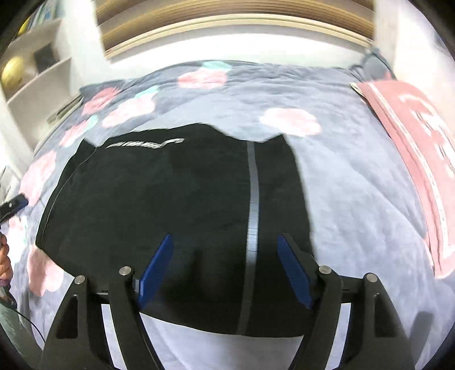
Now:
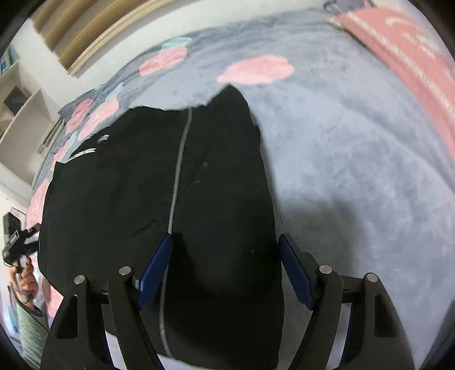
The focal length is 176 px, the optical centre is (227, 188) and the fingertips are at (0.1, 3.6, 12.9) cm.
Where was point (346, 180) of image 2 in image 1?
[346, 217]
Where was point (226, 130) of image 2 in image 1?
[286, 171]
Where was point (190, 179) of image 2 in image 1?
[265, 198]
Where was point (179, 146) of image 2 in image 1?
[249, 171]
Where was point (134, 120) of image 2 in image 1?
[208, 136]
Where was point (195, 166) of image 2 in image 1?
[267, 190]
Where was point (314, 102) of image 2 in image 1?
[332, 161]
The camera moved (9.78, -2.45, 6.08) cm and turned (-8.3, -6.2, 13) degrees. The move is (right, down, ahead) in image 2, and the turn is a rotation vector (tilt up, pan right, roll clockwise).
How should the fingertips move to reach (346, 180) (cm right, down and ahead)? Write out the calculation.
In image 1: (346, 217)
Lens distortion: too large to triangulate
Estimated depth: about 15.6 cm
Right of the camera: about 12.7 cm
Down from the camera: about -0.8 cm
Offset = (right, down, depth) - fingertips = (12.7, -0.8, 15.6) - (0.1, 3.6, 12.9) = (12.6, -4.4, 2.7) cm
Would the fingertips close on that exact spot? no
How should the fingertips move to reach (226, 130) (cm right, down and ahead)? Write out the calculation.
In image 1: (286, 171)
Lens distortion: small
Corrected for the turn = (286, 171) rotated by (8.3, 6.2, -13) degrees = (301, 127)
Disparity in x = 301 - 226 = 75 px
Pixels from centre = 301 - 227 = 74 px
Depth = (focal length * move right - pixels from centre * move ahead) / disparity = (176 * 9.78 - 74 * 6.08) / 75 = (1721.28 - 449.92) / 75 = 1271.36 / 75 = 17.0 cm
Right of the camera: about -0.1 cm
Down from the camera: about -5.8 cm
Offset = (right, down, depth) - fingertips = (-0.1, -5.8, 17.0) - (0.1, 3.6, 12.9) = (-0.2, -9.4, 4.1) cm
Would the fingertips close on that exact spot? no
